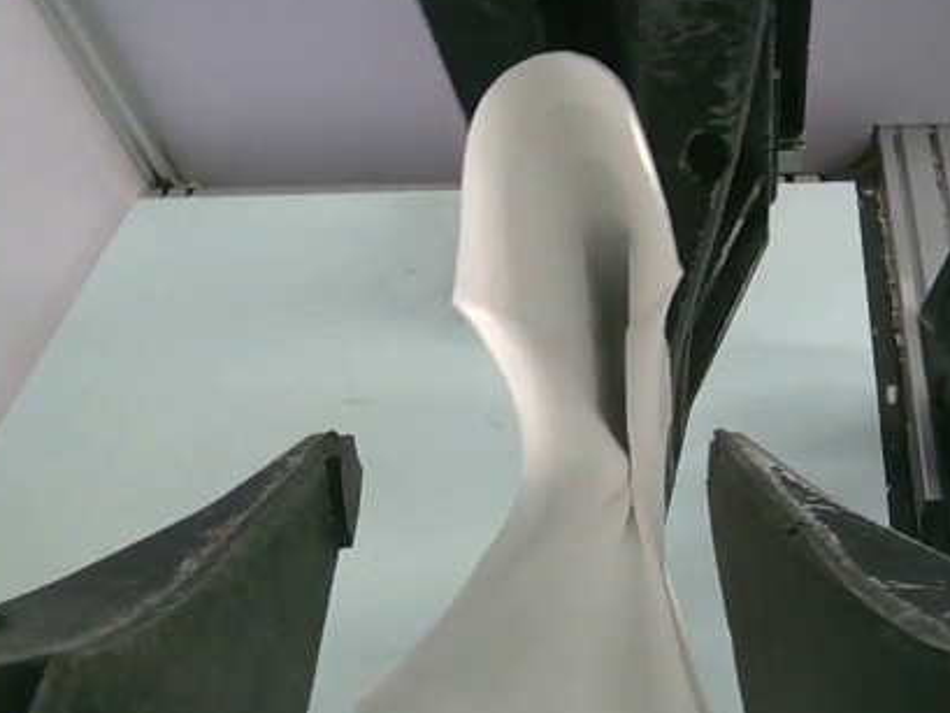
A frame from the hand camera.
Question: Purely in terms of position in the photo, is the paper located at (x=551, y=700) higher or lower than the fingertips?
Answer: lower

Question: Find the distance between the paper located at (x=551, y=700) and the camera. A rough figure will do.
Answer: 16 centimetres

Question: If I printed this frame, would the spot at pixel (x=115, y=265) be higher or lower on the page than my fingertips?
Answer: higher

